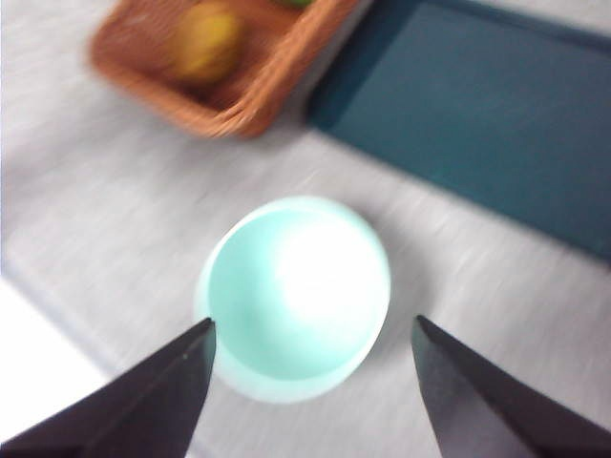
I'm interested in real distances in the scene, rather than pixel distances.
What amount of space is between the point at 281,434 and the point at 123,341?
0.148 metres

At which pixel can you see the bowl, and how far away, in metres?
(293,297), 0.318 metres

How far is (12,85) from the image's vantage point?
1.616 ft

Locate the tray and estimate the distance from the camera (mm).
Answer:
(477, 106), 322 mm

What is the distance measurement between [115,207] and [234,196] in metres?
0.118

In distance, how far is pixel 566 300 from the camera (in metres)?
0.267

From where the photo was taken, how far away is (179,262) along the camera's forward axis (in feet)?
1.159

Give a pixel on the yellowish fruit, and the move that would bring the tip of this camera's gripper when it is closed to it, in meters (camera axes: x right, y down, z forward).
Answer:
[202, 43], offset (-0.092, -0.182, 0.233)

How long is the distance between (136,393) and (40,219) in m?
0.401

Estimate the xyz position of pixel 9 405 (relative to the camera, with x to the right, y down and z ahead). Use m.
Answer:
(-0.251, 0.147, 0.354)

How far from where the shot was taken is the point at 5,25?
539mm

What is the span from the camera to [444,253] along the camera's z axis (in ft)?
0.975

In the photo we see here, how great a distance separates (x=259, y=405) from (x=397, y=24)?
323 mm

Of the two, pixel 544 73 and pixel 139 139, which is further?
pixel 139 139

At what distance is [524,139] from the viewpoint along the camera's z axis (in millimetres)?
303

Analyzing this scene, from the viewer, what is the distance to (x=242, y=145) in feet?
1.233

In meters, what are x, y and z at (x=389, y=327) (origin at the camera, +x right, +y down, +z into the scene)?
(0.051, 0.068, 0.291)

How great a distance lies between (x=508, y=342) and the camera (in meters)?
0.268

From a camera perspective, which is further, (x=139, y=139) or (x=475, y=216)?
(x=139, y=139)

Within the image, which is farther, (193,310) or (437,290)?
(193,310)

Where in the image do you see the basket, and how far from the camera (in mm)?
(250, 103), 310 mm
